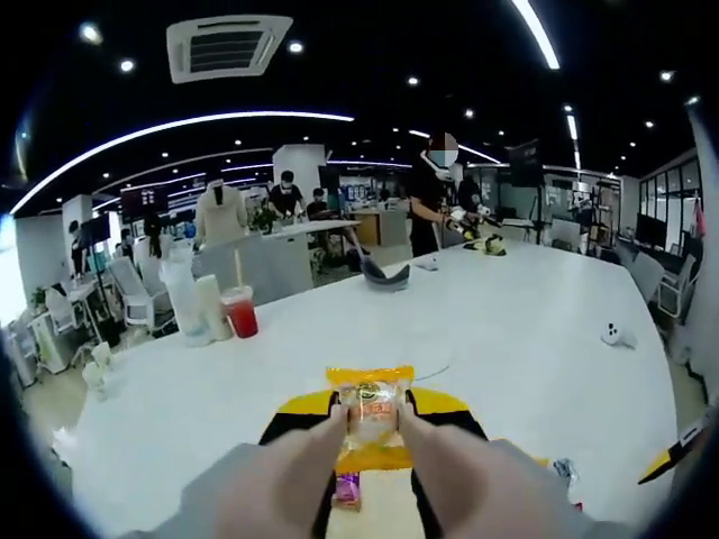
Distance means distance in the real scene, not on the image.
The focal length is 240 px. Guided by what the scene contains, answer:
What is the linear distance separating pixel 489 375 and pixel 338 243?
3949mm

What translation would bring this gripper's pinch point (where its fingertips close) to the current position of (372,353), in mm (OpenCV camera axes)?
(14, 112, 372)

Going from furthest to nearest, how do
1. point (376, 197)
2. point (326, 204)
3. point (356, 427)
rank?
point (376, 197) > point (326, 204) > point (356, 427)

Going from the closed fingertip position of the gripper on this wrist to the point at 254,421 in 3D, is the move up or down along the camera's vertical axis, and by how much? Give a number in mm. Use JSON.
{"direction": "down", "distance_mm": 190}

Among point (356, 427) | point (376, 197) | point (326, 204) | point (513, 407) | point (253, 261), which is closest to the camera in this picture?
point (356, 427)

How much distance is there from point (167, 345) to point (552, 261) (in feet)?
5.635

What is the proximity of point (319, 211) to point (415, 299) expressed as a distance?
133.86 inches

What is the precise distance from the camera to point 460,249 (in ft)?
4.289

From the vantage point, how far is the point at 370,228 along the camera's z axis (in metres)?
4.613

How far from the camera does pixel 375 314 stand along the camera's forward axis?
0.660 meters

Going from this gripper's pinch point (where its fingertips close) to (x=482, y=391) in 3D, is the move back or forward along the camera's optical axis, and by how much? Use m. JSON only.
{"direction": "forward", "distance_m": 0.225}

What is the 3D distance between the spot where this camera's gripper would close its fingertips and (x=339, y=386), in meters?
0.018

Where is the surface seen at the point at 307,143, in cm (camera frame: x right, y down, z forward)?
(-144.5, -324.8, 492.1)

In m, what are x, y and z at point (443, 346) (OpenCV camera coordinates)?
(0.168, 0.152, 0.492)

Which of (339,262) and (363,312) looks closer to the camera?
(363,312)

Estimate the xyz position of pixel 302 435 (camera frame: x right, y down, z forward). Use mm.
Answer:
(-21, 51, 63)

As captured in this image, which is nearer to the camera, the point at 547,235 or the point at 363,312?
the point at 363,312

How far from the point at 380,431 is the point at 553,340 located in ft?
1.846

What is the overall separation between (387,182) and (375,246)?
82.35 inches

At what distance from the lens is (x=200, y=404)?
325 millimetres

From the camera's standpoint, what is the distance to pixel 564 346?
1.317 ft

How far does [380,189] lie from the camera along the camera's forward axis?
18.783ft

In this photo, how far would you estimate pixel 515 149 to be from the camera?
150.6 cm

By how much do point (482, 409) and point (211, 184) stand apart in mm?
2328

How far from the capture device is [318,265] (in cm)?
391.1

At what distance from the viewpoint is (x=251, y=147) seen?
427.8cm

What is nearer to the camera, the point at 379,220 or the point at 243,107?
the point at 243,107
